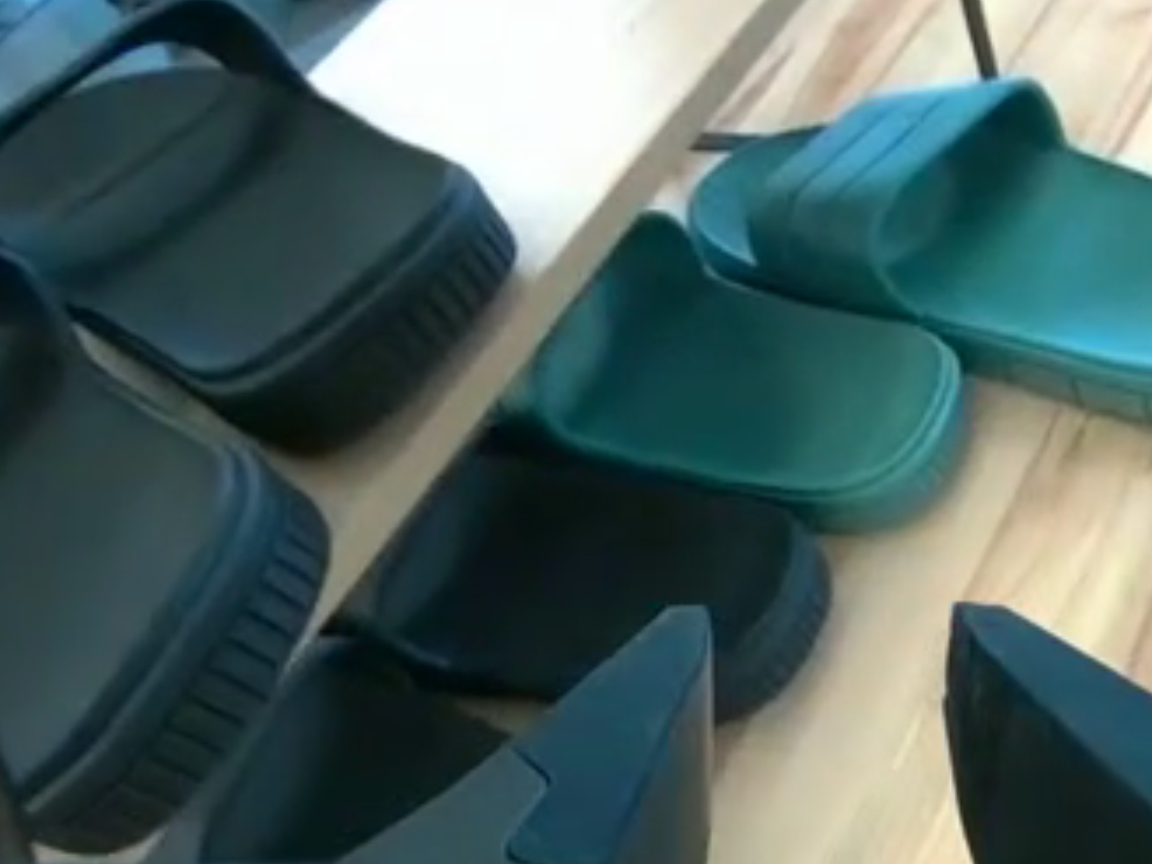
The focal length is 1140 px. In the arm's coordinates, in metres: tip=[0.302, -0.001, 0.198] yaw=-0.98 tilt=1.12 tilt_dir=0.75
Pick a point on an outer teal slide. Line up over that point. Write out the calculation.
Outer teal slide: pixel (1041, 253)
Where the gripper would land: below the picture
Offset right in the picture ≈ 0.045 m
Offset up in the picture ≈ 0.264 m
Picture right, in the arm's axes = (cos(yaw), sin(yaw)) = (cos(-0.98), sin(-0.98)) = (0.557, -0.830)
Picture up, in the arm's axes = (-sin(yaw), cos(yaw)) = (0.830, 0.557)
Move = offset right * picture right + offset up * picture up = 0.045 * (0.557, -0.830) + 0.264 * (0.830, 0.557) = (0.244, 0.110) m
Goal = tip + move = (0.302, -0.001) + (0.244, 0.110) = (0.546, 0.109) m
Length of the move = sqrt(0.244^2 + 0.110^2) = 0.268 m
Already lined up (within 0.02 m)? 0.268 >= 0.02, so no
